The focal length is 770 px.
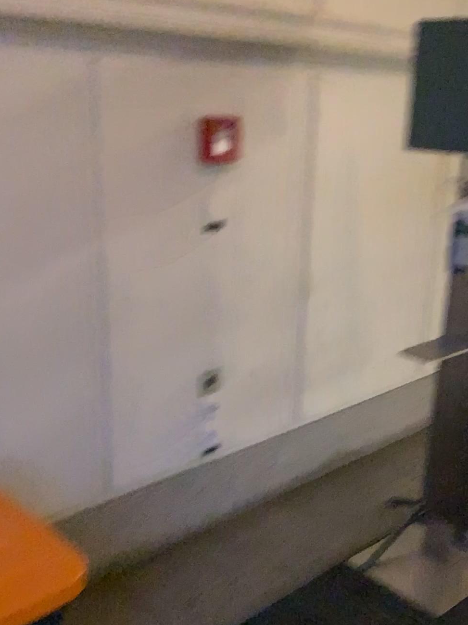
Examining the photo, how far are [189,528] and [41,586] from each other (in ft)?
4.66

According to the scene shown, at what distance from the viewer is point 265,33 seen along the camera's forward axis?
8.28 ft

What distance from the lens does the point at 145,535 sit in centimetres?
269

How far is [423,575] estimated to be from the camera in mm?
2617

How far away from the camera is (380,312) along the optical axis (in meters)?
3.42

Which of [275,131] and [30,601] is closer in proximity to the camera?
[30,601]

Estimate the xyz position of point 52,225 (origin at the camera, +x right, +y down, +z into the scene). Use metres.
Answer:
(-0.50, -0.24, 2.18)

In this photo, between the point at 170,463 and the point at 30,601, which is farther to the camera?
the point at 170,463

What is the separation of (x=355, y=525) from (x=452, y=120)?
1.53 meters

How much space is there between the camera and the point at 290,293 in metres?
2.95

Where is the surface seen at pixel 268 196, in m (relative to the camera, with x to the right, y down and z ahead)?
(0.12, -0.41, 2.76)

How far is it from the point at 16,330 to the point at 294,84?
1314 millimetres

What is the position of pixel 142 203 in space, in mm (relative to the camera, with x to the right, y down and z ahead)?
(-279, -331, 2385)

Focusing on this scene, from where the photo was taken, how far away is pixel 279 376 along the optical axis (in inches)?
118

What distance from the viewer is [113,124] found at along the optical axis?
7.40ft

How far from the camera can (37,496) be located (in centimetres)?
232

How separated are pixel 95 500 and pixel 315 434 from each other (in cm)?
109

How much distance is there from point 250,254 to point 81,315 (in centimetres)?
71

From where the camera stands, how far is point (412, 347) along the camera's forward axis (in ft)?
12.2

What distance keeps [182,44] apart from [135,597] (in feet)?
5.69
